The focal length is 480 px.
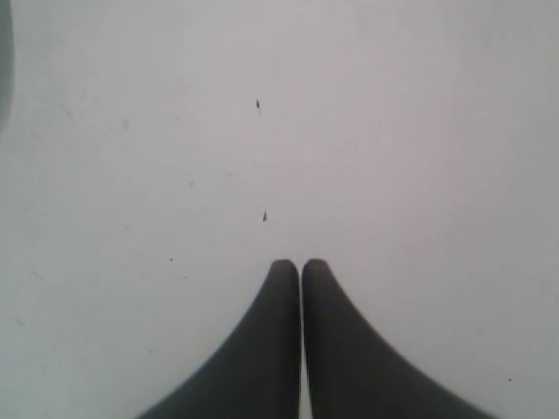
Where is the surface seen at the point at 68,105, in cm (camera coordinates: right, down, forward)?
(-10.2, -5.0, 23.3)

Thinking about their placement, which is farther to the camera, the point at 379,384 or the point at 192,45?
the point at 192,45

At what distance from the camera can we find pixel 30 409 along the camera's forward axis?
0.273 m

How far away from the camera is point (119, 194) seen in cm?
24.3

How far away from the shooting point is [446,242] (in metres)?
0.244

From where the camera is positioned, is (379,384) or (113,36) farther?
(113,36)

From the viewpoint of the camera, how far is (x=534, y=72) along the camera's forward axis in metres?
0.223

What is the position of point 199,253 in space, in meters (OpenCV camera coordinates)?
(-0.041, 0.022, 0.250)

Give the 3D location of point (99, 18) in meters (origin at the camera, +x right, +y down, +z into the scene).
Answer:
(-0.084, -0.089, 0.223)

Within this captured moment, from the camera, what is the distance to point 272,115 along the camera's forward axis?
0.231 m

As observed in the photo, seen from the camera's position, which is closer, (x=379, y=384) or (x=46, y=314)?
(x=379, y=384)

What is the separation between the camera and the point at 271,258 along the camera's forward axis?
0.816 ft

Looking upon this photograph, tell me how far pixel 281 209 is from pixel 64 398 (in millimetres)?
157

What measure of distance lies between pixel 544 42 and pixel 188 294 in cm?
21.3

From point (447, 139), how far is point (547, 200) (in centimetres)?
5.9

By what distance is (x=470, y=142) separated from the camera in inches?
9.13

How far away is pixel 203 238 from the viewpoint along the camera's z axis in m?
0.248

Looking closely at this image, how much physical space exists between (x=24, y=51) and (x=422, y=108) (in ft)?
0.626

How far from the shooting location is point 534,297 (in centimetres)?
25.0

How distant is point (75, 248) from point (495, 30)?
231 millimetres

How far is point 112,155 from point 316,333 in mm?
182
